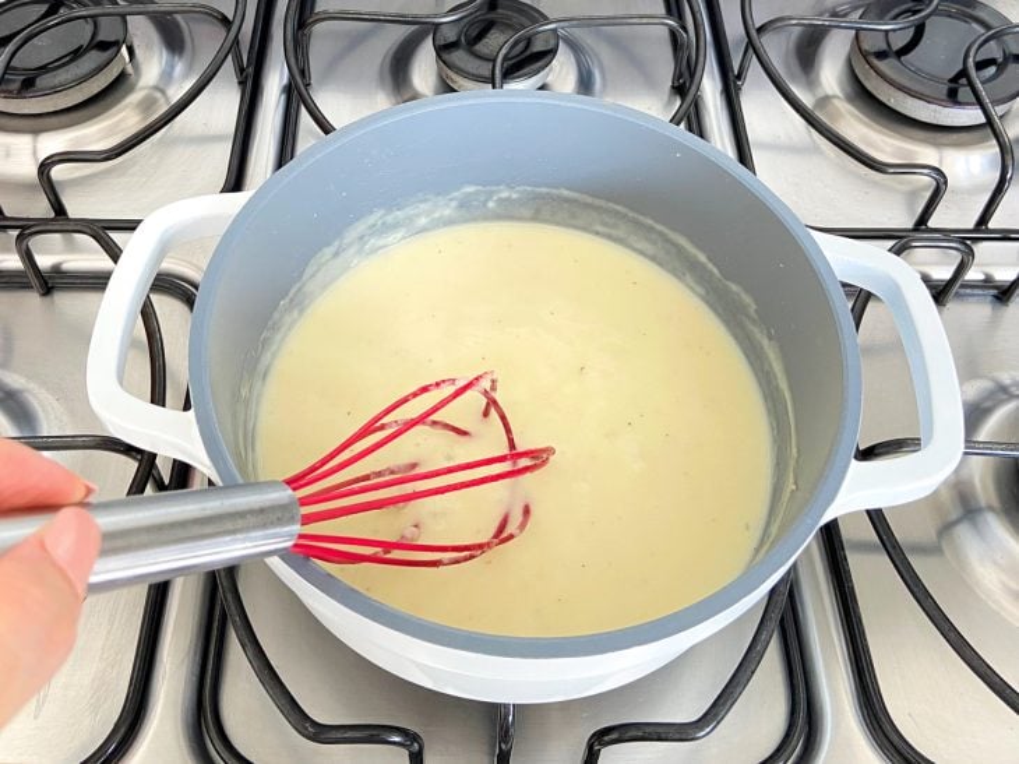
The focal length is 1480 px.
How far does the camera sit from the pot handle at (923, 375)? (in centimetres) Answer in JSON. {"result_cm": 51.7}
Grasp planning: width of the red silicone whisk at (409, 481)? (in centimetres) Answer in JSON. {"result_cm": 6.4}
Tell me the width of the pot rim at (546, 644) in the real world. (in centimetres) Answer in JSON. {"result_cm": 21.3}
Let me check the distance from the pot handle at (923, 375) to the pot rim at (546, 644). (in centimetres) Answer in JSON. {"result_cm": 17.2}
